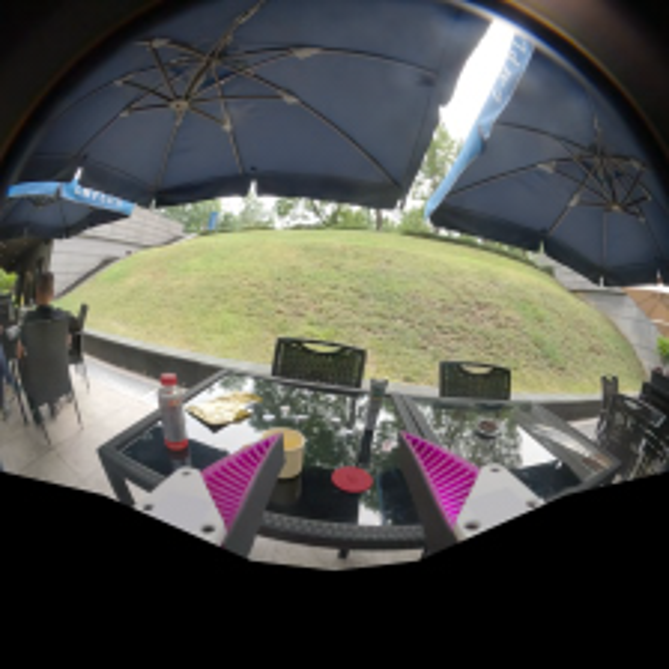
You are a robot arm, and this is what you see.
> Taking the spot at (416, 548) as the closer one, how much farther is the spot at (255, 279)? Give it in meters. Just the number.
4.1
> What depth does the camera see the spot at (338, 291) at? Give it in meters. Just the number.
4.3
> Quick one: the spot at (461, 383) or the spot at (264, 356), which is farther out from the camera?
spot at (264, 356)
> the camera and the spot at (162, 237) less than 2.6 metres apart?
No
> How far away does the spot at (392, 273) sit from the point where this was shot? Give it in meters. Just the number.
4.8
